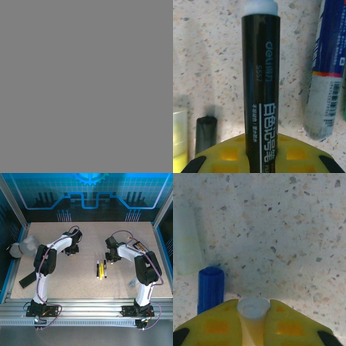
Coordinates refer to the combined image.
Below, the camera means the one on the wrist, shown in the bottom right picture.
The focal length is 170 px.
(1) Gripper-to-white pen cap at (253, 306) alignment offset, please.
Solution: Right by 0.000 meters / up by 0.010 meters.
